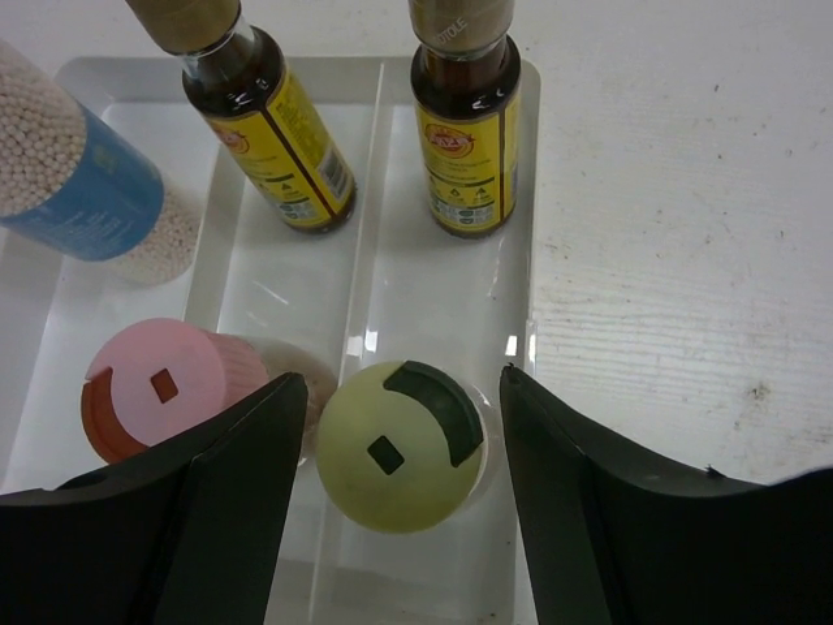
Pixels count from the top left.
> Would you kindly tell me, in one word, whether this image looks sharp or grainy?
Grainy
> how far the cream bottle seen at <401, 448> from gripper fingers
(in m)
approximately 0.020m
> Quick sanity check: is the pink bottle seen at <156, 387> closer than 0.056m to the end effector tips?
nope
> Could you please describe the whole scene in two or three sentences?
A white divided tray sits on a worn white surface, seen from above. It holds two small dark bottles with yellow labels, a clear container of small pale beads with a blue label, and two containers with round lids, one pink and one yellowish-green. Two black gripper fingers reach in from the bottom of the view.
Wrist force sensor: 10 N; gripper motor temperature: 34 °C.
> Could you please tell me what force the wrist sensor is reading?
It reads 10 N.
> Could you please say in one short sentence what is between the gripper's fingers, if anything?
A container with a round yellowish-green lid is between the fingers, but it doesn't clearly appear to be gripped.
